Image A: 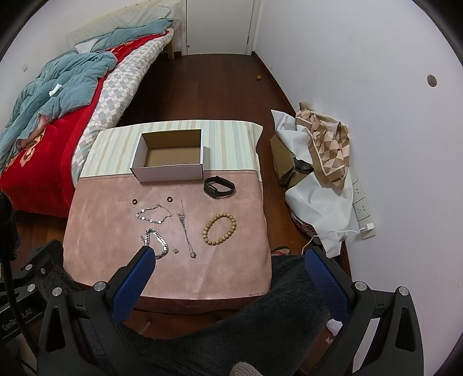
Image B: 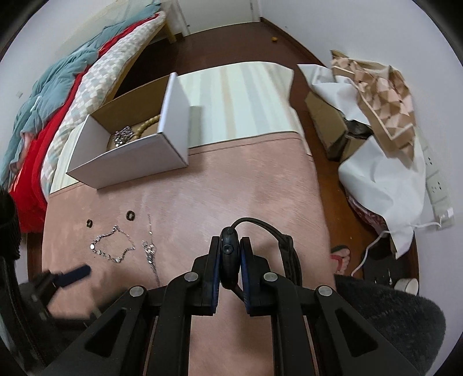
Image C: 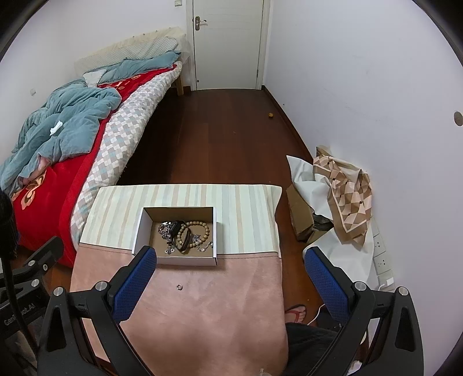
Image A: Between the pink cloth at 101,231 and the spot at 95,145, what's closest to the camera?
The pink cloth at 101,231
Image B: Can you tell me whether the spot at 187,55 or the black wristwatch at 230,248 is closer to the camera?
The black wristwatch at 230,248
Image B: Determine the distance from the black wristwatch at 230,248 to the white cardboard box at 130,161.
~167 mm
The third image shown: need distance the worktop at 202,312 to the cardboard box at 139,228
~235 mm
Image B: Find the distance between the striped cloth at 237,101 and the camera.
~247 mm
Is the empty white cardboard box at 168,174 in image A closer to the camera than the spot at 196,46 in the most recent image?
Yes
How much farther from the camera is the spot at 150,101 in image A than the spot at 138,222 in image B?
1073 mm
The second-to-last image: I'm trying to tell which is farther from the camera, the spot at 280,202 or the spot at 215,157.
The spot at 215,157
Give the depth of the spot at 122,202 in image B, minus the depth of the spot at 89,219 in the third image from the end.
-163 mm
